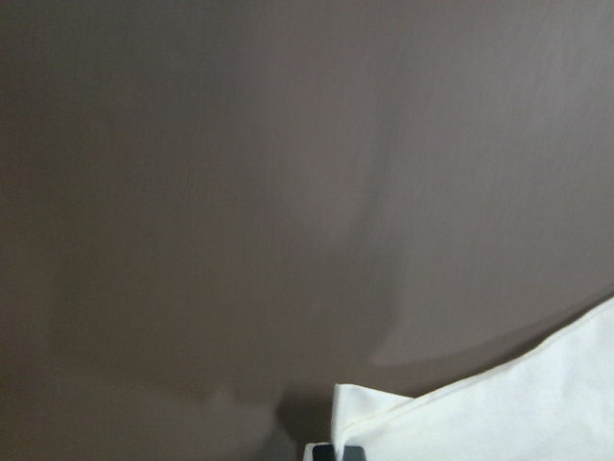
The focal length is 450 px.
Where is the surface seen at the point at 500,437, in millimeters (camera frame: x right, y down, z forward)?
(79, 84, 183)

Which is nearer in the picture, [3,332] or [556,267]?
[3,332]

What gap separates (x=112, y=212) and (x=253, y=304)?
6.4 centimetres

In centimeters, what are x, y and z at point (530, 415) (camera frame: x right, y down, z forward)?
(9.2, 7.5, 18.3)

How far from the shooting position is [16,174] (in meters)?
0.166

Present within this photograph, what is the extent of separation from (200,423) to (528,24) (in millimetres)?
211

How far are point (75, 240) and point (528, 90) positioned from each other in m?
0.193

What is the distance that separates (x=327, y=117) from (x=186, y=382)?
11.7 centimetres

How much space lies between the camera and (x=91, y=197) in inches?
6.66

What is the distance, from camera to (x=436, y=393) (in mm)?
177

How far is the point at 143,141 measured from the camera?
0.565 ft

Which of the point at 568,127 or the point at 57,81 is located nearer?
the point at 57,81

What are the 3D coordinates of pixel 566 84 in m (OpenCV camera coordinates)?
(0.111, -0.064, 0.191)

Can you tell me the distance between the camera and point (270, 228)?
17.6 cm

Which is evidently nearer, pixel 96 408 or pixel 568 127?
pixel 96 408

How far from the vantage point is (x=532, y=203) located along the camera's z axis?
0.611 feet

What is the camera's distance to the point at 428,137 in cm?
18.4

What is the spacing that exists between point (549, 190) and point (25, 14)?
0.220 metres

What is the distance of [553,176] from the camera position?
18.8cm

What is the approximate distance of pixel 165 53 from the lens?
174mm

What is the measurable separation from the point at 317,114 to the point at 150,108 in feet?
0.214
